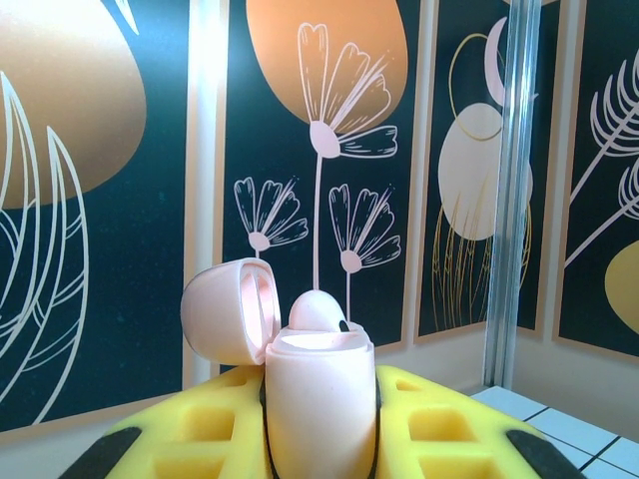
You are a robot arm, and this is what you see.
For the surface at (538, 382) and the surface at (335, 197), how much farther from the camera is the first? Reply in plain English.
Close to 210 millimetres.
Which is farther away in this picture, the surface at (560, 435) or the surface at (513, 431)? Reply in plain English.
The surface at (560, 435) is deeper.
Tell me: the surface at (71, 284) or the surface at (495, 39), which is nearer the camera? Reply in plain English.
The surface at (71, 284) is the nearer one.
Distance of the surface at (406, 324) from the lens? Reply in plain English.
That's 645 millimetres.
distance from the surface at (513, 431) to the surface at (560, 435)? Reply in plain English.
About 663 millimetres.
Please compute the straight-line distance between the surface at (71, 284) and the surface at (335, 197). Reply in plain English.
323 millimetres or so.
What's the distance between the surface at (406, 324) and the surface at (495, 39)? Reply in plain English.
I'd say 549 millimetres.
